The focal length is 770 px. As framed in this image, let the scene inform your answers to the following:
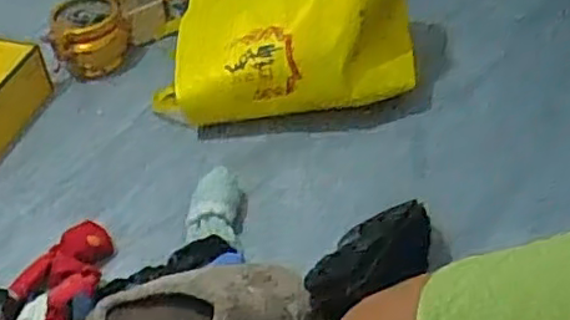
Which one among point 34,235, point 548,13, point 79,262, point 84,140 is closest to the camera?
point 79,262

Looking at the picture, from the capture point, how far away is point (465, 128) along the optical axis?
1.26 m

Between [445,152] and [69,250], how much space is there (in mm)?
599

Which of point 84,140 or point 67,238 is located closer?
point 67,238

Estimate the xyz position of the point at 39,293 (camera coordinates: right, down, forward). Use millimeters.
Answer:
(-318, 173, 982)

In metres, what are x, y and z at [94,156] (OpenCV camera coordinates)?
(-0.307, -0.006, 1.220)

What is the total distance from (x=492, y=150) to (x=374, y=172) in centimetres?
19.1

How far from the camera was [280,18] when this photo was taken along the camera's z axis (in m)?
1.17

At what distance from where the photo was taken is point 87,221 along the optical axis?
1.09 meters

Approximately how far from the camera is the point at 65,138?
4.208 feet

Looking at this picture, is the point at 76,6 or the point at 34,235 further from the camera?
the point at 76,6

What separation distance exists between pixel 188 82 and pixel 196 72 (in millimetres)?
24

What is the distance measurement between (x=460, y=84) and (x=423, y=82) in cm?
6.2

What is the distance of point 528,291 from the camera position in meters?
0.34

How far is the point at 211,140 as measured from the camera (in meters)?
1.25

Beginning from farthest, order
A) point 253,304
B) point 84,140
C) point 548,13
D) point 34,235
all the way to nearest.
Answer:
point 548,13 > point 84,140 > point 34,235 > point 253,304

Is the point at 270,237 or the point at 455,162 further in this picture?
the point at 455,162

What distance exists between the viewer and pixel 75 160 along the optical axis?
1.22m

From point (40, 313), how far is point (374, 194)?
51.8 centimetres

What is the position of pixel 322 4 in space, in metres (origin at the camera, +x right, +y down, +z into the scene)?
(0.056, -0.235, 1.155)

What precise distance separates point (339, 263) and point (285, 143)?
0.36 meters

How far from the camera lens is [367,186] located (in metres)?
1.19

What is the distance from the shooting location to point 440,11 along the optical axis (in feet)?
4.78
